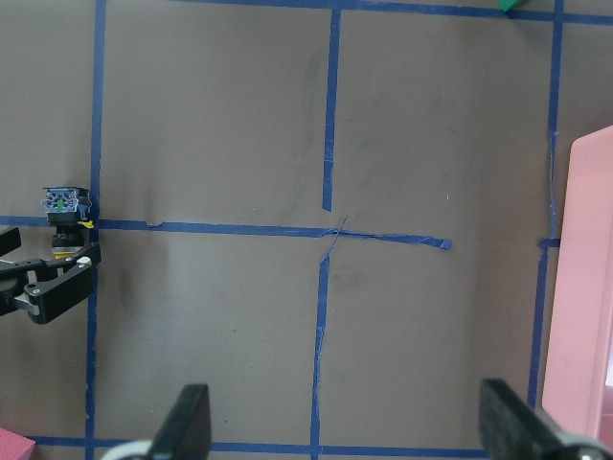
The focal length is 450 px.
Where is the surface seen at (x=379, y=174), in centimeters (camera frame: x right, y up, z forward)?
(7.6, 6.0, 46.8)

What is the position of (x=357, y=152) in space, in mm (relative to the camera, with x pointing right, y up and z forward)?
(52, 83, 466)

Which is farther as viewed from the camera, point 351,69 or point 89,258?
point 351,69

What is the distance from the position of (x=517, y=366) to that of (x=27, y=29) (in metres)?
0.625

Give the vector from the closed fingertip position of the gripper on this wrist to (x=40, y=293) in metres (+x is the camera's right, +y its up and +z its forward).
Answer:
(-0.221, 0.009, 0.187)

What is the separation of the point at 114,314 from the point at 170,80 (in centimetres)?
25.2

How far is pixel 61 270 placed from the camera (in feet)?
1.437

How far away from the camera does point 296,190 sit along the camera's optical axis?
0.467 meters

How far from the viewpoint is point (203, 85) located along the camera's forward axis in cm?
45.9

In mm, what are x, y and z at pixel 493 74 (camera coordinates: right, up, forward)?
(195, 165, 465)

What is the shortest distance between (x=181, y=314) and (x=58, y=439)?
0.189m

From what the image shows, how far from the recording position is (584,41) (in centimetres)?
46.6

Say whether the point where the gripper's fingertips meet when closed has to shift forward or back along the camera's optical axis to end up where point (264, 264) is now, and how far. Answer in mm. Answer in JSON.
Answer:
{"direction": "forward", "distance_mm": 310}

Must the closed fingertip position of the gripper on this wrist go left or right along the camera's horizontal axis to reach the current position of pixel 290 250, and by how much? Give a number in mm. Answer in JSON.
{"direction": "left", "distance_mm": 30}

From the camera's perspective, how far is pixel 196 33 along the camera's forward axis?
0.456 m

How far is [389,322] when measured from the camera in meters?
0.476

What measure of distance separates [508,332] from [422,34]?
0.329 meters

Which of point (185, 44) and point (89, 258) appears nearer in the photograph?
point (89, 258)

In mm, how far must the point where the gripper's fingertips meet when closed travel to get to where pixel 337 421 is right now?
352

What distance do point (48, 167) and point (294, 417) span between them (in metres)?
0.370

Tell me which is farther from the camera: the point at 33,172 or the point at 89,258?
the point at 33,172

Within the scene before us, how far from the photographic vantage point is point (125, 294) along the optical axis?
469 mm

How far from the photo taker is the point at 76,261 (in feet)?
1.344

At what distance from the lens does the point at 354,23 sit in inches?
18.08

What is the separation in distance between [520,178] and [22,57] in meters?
0.534
